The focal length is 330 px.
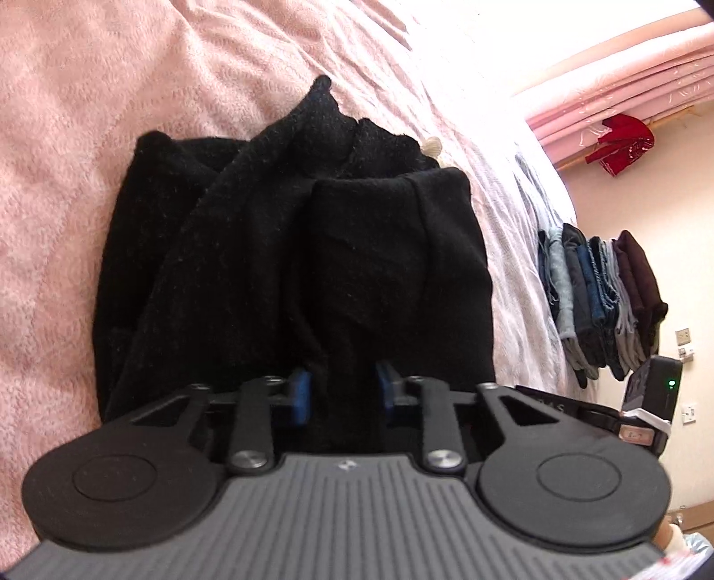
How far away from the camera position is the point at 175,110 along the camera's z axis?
148 millimetres

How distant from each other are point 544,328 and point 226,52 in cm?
52.1

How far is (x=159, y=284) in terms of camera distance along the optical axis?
109 millimetres

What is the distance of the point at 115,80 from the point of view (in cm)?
12.7

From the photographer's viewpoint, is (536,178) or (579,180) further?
(579,180)

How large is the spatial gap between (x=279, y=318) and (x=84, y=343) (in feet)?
0.289

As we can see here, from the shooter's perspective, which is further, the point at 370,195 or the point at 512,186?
the point at 512,186

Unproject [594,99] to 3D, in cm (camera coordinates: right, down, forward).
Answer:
(135.6, -101.7, 122.9)

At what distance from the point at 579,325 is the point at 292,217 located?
0.558m

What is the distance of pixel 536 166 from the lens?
2.582 ft

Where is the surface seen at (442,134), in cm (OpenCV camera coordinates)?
(13.1, -20.5, 40.7)

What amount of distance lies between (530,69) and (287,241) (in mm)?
1974

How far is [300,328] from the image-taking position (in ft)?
0.469

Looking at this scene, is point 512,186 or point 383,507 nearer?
point 383,507

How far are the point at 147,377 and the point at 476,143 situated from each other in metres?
0.518

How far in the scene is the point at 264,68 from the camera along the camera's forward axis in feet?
0.635

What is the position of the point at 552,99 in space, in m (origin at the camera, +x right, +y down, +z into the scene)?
(1.082, -0.974, 1.301)

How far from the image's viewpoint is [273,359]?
138 millimetres

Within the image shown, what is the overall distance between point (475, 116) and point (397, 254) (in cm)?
54.9

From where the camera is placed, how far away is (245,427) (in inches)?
2.82

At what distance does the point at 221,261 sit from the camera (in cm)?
12.9

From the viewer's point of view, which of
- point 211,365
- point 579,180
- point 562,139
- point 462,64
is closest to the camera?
point 211,365

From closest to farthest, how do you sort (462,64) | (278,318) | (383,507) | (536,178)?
(383,507) → (278,318) → (462,64) → (536,178)
